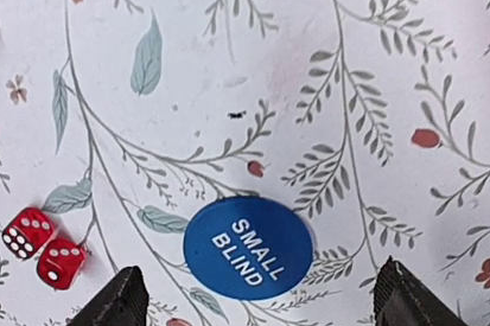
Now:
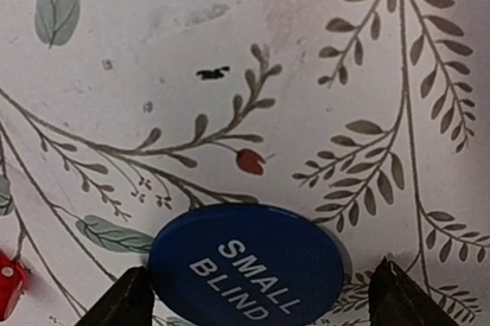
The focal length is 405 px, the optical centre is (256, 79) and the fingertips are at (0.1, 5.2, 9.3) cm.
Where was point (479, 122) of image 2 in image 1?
[396, 147]
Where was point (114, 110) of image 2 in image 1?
[175, 135]
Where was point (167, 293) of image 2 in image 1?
[195, 262]
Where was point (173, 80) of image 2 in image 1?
[214, 118]
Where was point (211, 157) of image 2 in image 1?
[232, 165]
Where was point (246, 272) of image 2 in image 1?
[249, 244]
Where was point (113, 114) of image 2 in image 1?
[174, 137]
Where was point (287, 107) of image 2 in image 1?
[278, 135]
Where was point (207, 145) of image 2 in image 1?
[230, 157]
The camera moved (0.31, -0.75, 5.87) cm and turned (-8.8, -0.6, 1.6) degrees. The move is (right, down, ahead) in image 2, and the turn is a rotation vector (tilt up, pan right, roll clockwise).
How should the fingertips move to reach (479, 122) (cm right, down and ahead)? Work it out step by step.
Match in image 1: (396, 147)
Lens distortion: too large to triangulate
Estimated depth ≈ 7.6 cm
Right of the camera ≈ 4.7 cm
Down from the camera ≈ 0.9 cm
From the fingertips = (right, down, depth) − fingertips = (4.7, 0.9, 7.6) − (0.1, 5.2, 9.3) = (4.6, -4.3, -1.7) cm
Between the fingers? no
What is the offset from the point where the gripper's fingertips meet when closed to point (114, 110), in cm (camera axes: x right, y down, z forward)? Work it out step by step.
Match in image 1: (175, 135)
Lens distortion: small
With the camera's turn undone = (175, 135) rotated by (8.8, 0.6, -1.6) degrees = (181, 75)
Shift in x = 181 − 114 = 67 px
Pixels from centre = 181 − 256 = -75 px
Depth = (focal length × move right − pixels from centre × move ahead) ÷ shift = (405 × 0.31 − (-75) × 5.87) ÷ 67 = (125.55 − (-440.25)) ÷ 67 = 565.8 ÷ 67 = 8.4 cm
Right of the camera = (x − centre x) × depth ÷ focal length = (114 − 256) × 8.4 ÷ 405 = -2.9 cm
Down from the camera = (y − centre y) × depth ÷ focal length = (110 − 79) × 8.4 ÷ 405 = 0.6 cm
From the fingertips = (right, down, depth) − fingertips = (-2.9, 0.6, 8.4) − (0.1, 5.2, 9.3) = (-3.0, -4.6, -0.9) cm
Between the fingers? no
